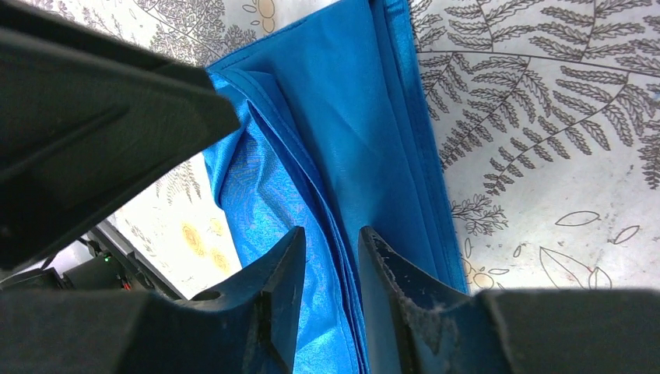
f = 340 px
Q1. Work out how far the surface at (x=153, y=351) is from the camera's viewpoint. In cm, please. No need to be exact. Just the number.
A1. 3

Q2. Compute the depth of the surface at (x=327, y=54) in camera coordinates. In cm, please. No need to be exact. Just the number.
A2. 14

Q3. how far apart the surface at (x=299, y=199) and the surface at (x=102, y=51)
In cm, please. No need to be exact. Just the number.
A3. 10

